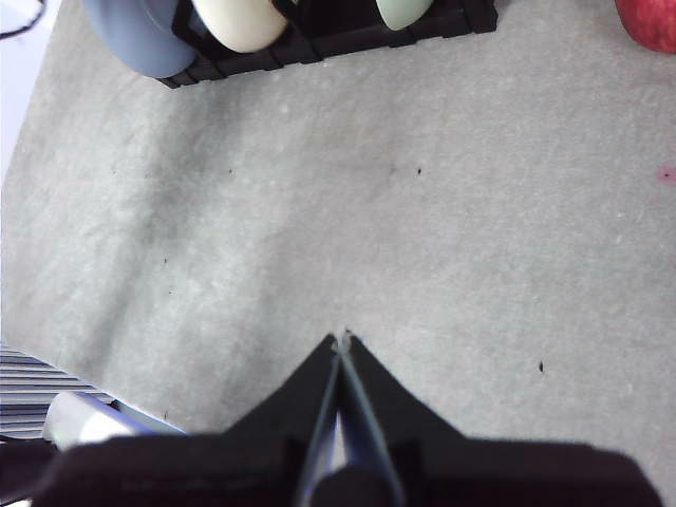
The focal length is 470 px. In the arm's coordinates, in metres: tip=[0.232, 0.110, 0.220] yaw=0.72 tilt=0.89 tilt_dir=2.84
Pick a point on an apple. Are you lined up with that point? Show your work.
Apple: at (650, 21)
Where the gripper would land, going straight down: (534, 404)
Gap right in the image ≈ 0.098 m
Gap up in the image ≈ 0.196 m
Image right, in the arm's axes = (cos(yaw), sin(yaw)) = (cos(0.72), sin(0.72)) = (0.752, 0.659)
Image up, in the arm's axes = (-sin(yaw), cos(yaw)) = (-0.659, 0.752)
Move = gap right * image right + gap up * image up = 0.098 * (0.752, 0.659) + 0.196 * (-0.659, 0.752) = (-0.055, 0.212) m
Target = tip + move = (0.232, 0.110) + (-0.055, 0.212) = (0.177, 0.322) m
Length of the move = sqrt((-0.055)^2 + 0.212^2) = 0.219 m
Lined up (within 0.02 m)? 0.219 >= 0.02, so no
